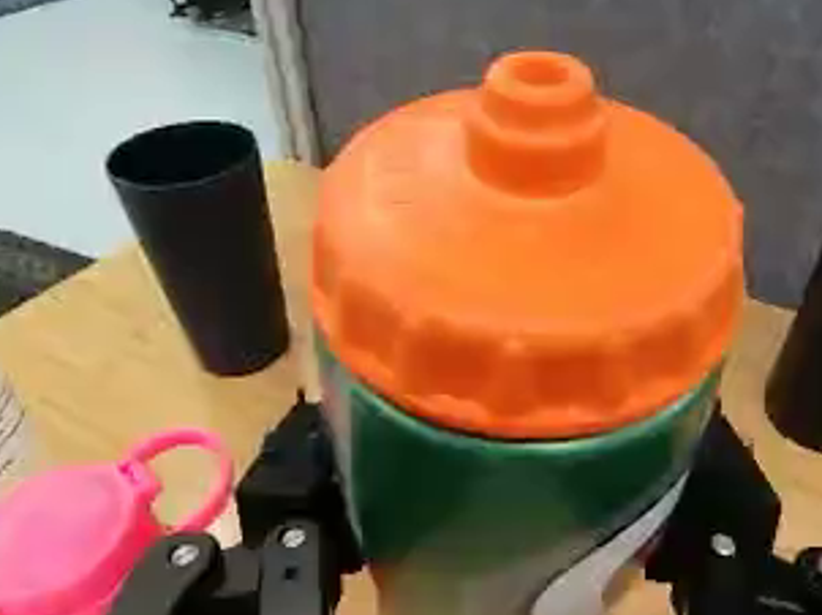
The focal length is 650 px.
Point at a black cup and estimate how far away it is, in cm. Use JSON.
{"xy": [170, 189], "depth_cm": 37.5}
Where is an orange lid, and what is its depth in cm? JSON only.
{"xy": [526, 248], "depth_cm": 7.8}
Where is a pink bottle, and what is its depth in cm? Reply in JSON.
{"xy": [50, 556], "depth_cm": 19.6}
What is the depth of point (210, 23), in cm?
328.6
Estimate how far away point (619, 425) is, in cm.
7.9
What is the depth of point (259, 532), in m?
0.12
